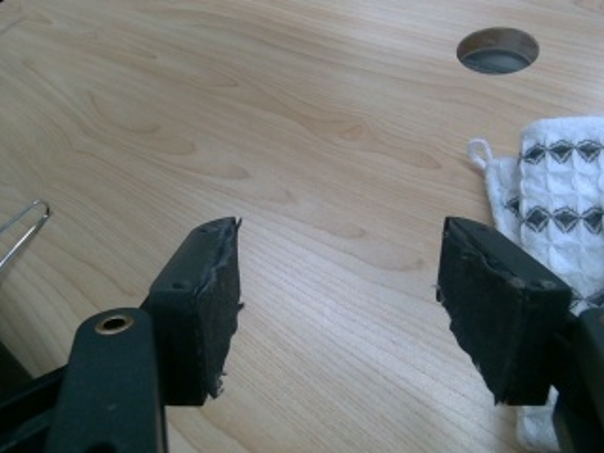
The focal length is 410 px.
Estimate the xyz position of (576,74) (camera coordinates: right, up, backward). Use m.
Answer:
(0.161, 0.089, -0.237)

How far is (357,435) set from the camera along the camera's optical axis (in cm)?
16.1

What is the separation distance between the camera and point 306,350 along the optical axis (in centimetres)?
18.4

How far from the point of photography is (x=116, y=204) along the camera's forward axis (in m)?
0.262

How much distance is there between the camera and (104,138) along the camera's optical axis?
302 millimetres

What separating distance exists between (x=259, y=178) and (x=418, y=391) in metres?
0.145

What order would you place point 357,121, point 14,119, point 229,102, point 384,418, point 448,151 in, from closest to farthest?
point 384,418
point 448,151
point 357,121
point 229,102
point 14,119

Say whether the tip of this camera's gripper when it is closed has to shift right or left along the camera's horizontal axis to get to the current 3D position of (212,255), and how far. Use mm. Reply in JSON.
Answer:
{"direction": "left", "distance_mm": 28}

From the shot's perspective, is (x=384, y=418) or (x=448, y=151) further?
(x=448, y=151)

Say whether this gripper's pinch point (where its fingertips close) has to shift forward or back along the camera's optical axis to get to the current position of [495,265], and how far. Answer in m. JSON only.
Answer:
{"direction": "back", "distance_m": 0.036}

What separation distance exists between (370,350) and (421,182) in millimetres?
94

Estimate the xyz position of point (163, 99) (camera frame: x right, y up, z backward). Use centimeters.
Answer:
(-10.6, 9.7, -31.3)

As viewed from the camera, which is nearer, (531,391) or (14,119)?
(531,391)

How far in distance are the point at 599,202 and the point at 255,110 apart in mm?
205

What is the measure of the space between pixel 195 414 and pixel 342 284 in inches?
3.45

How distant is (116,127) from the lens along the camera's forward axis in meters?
0.307

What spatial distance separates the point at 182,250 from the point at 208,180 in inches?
6.99

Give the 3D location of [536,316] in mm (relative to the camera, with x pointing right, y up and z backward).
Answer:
(39, -15, -68)

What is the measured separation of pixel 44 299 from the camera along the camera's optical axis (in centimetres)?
23.2

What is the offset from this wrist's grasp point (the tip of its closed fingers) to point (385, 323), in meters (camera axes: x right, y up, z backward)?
(0.027, -0.037, -0.070)

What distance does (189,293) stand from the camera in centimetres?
6.9

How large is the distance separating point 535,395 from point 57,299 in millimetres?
239

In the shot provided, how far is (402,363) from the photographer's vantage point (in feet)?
0.564

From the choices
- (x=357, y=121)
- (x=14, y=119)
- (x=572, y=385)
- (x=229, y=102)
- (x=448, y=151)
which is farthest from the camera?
(x=14, y=119)

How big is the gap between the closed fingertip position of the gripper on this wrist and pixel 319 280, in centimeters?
9.1

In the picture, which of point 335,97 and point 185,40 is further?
point 185,40

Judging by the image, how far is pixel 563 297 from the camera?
2.63 inches
